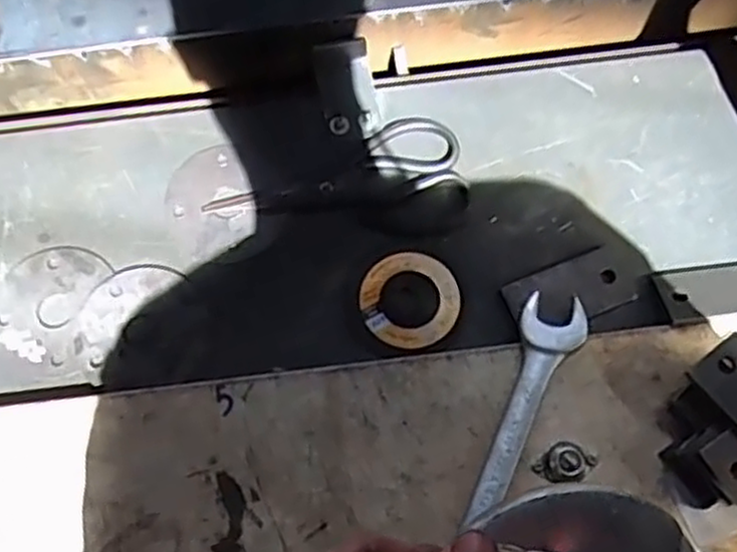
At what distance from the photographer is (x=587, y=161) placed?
25.89 inches

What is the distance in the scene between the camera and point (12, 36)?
67.6 cm

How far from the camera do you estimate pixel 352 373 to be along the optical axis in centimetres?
58.8

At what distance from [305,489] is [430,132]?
0.32 m

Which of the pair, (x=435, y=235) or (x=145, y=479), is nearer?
(x=145, y=479)

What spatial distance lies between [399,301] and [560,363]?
0.14m

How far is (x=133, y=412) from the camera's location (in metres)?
0.58

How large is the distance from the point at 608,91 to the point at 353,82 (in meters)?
0.23

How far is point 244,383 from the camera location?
58.6 centimetres

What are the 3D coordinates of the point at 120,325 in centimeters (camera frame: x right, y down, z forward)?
(-20.0, 4.0, 61.7)

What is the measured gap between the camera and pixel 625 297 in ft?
2.00

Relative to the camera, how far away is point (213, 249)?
0.64 m

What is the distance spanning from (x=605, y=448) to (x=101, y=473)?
373mm

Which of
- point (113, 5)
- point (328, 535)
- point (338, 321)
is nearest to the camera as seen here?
point (328, 535)

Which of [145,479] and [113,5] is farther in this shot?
[113,5]

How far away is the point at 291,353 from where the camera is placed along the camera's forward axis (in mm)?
607

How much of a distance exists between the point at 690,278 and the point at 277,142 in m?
0.36

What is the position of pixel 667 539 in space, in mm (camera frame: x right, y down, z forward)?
(107, 95, 274)

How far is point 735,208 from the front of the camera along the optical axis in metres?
0.64

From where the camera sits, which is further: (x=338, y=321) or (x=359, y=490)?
(x=338, y=321)

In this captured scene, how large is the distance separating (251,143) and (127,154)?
0.361ft

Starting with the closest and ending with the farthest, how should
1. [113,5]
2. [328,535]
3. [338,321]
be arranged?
1. [328,535]
2. [338,321]
3. [113,5]

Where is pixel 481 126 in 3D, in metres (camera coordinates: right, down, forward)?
(0.099, -0.130, 0.666)
